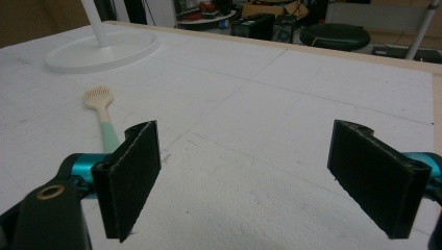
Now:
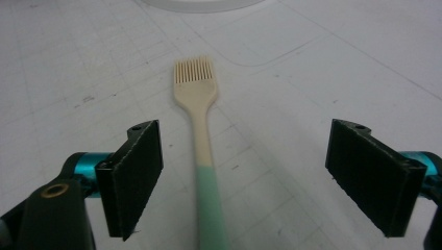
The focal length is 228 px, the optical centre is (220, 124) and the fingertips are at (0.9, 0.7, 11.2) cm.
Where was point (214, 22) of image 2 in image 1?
[110, 72]
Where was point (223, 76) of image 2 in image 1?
[116, 91]
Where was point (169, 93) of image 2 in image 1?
[82, 105]
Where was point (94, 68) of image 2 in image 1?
[25, 108]
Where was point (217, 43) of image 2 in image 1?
[112, 80]
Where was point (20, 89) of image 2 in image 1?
out of view
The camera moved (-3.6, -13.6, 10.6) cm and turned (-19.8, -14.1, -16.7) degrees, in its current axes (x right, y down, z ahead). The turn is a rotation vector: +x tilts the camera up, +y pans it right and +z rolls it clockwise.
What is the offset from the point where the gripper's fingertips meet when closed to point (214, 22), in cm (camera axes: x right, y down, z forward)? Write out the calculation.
In image 1: (110, 72)
Lens distortion: small
Corrected for the turn = (110, 72) rotated by (19.8, 14.1, 16.7) degrees = (193, -39)
Parallax in y = -39 - 22 = -61 px
Pixels from centre = -39 - 124 = -163 px
Depth = (focal length × move down - pixels from centre × move ahead) / parallax = (228 × (-13.6) - (-163) × 10.6) / (-61) = (-3100.8 - (-1727.8)) / (-61) = -1373 / (-61) = 22.5 cm
Right of the camera = (x - centre x) × depth / focal length = (214 - 220) × 22.5 / 228 = -0.6 cm
Down from the camera = (y - centre y) × depth / focal length = (22 - 124) × 22.5 / 228 = -10.1 cm
Offset = (right, down, depth) - fingertips = (-0.6, -10.1, 22.5) - (0.9, 0.7, 11.2) = (-1.5, -10.8, 11.3) cm
Between the fingers? no
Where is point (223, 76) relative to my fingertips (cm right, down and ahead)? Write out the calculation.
In image 1: (116, 91)
Lens distortion: small
Corrected for the turn = (116, 91) rotated by (19.8, 14.1, 16.7) degrees = (195, -14)
Parallax in y = -14 - 76 = -90 px
Pixels from centre = -14 - 124 = -138 px
Depth = (focal length × move down - pixels from centre × move ahead) / parallax = (228 × (-13.6) - (-138) × 10.6) / (-90) = (-3100.8 - (-1462.8)) / (-90) = -1638 / (-90) = 18.2 cm
Right of the camera = (x - centre x) × depth / focal length = (223 - 220) × 18.2 / 228 = 0.2 cm
Down from the camera = (y - centre y) × depth / focal length = (76 - 124) × 18.2 / 228 = -3.8 cm
Offset = (right, down, depth) - fingertips = (0.2, -3.8, 18.2) - (0.9, 0.7, 11.2) = (-0.7, -4.5, 7.0) cm
Between the fingers? no
